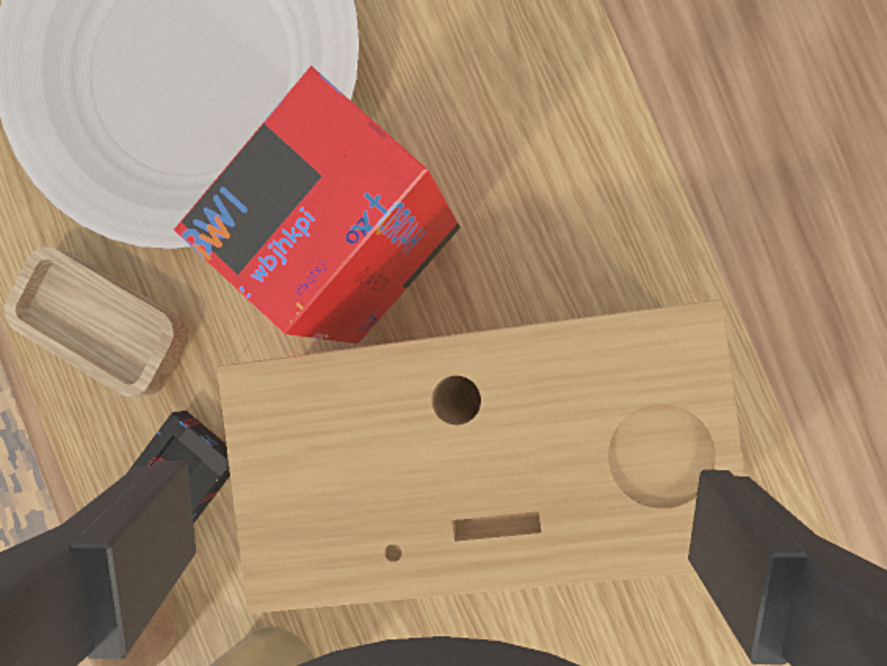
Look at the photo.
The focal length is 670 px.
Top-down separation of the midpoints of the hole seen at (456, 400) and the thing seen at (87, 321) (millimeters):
183
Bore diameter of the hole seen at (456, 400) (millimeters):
17
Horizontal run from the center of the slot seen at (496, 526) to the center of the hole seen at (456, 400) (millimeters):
45
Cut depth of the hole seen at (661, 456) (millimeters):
3
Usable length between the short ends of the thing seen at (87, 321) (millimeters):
70
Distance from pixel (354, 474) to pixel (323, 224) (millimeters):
85
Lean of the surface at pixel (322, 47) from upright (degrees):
65
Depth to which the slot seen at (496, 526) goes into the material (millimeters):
7
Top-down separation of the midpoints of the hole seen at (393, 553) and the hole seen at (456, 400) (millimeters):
57
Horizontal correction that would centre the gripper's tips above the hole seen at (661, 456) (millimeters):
59
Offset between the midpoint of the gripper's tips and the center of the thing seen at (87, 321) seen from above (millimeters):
196
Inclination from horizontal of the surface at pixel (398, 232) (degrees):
90
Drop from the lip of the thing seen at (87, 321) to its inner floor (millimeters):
8
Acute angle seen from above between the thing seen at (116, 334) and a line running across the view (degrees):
30
